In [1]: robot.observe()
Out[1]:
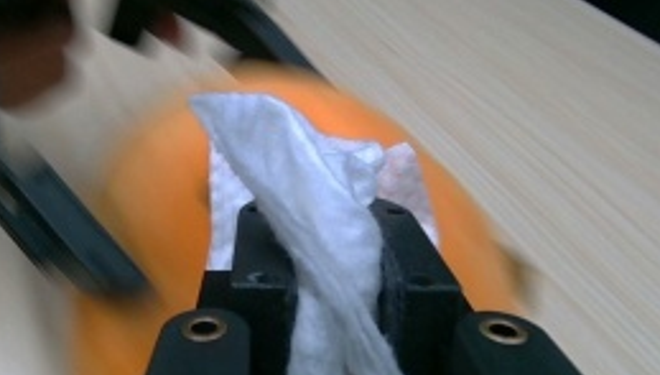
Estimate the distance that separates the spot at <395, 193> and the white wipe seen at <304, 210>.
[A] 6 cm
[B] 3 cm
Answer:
[B] 3 cm
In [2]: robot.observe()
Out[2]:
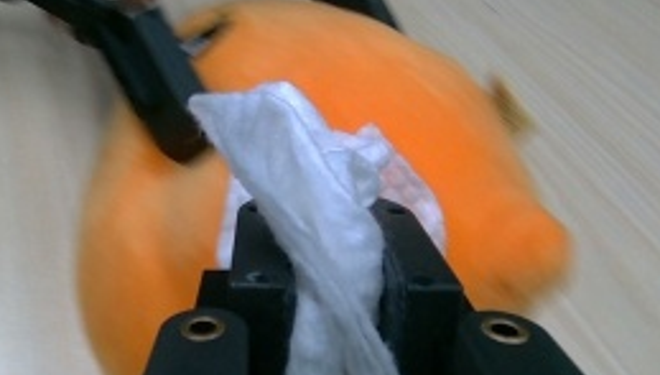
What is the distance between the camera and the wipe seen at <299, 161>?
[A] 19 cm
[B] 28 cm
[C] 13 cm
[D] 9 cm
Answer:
[D] 9 cm
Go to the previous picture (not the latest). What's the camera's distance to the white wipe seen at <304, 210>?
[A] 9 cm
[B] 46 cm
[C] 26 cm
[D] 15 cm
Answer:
[A] 9 cm
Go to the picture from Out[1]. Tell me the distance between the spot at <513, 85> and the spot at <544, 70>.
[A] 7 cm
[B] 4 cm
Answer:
[B] 4 cm
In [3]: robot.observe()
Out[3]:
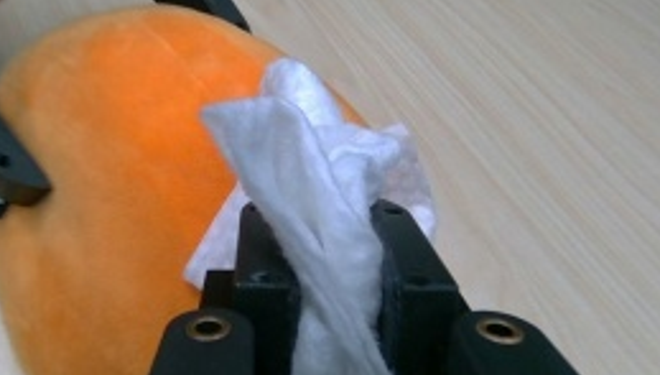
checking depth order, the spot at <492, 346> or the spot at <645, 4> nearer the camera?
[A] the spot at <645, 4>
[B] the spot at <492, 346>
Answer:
[B] the spot at <492, 346>
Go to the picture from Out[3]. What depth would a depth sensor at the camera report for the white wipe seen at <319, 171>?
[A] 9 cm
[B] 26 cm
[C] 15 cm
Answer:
[A] 9 cm
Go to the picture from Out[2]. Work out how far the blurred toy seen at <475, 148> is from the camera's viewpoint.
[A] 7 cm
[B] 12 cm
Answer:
[B] 12 cm
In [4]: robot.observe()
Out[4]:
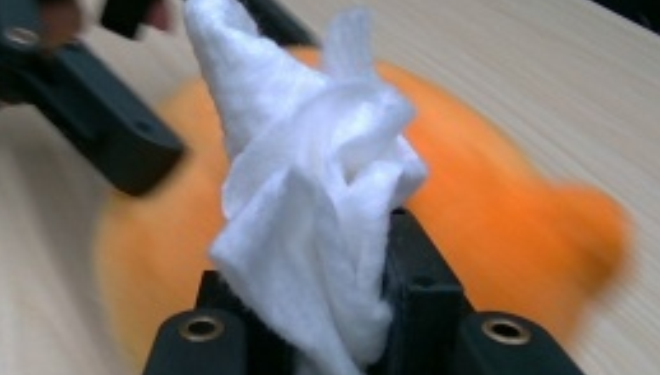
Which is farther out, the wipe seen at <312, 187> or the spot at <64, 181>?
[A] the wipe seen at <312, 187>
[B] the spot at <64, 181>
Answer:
[B] the spot at <64, 181>
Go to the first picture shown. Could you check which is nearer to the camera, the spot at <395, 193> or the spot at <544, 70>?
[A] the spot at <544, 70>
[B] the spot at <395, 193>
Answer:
[B] the spot at <395, 193>
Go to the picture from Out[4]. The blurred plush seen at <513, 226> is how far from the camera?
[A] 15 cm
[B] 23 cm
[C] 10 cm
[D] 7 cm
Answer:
[C] 10 cm
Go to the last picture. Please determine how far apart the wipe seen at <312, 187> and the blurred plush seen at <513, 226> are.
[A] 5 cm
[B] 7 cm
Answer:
[A] 5 cm
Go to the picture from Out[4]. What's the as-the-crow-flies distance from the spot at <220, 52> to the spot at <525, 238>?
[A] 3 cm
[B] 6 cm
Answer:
[B] 6 cm
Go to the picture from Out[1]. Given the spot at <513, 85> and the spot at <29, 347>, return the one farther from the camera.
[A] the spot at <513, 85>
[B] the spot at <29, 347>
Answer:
[A] the spot at <513, 85>
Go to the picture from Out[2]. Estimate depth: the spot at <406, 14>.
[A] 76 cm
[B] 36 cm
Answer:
[B] 36 cm
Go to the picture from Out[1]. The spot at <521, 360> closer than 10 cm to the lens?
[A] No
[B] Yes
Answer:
[B] Yes
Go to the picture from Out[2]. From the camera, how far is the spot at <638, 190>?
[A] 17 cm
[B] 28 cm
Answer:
[B] 28 cm
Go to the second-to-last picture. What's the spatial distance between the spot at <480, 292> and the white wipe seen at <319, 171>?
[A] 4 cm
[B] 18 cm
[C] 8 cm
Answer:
[B] 18 cm
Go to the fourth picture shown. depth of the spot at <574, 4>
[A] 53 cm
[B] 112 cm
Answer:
[A] 53 cm
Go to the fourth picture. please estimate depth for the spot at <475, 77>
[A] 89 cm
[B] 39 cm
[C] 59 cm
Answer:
[B] 39 cm
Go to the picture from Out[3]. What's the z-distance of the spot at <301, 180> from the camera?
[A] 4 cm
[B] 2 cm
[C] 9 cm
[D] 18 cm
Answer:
[C] 9 cm
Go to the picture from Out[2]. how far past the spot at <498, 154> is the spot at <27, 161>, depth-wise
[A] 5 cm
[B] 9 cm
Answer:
[B] 9 cm
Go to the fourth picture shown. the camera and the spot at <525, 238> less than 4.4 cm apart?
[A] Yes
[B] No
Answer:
[B] No
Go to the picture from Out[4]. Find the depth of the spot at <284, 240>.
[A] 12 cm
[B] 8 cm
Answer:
[B] 8 cm
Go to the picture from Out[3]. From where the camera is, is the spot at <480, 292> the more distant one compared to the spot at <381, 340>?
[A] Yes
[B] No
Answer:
[A] Yes
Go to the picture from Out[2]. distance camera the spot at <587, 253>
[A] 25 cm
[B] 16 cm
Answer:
[A] 25 cm
